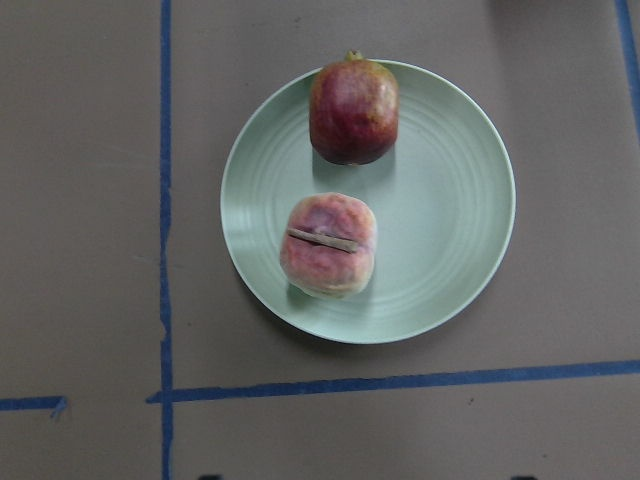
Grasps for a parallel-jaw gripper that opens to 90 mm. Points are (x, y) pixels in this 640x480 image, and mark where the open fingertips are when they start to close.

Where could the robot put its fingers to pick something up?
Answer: [[281, 281], [381, 212]]

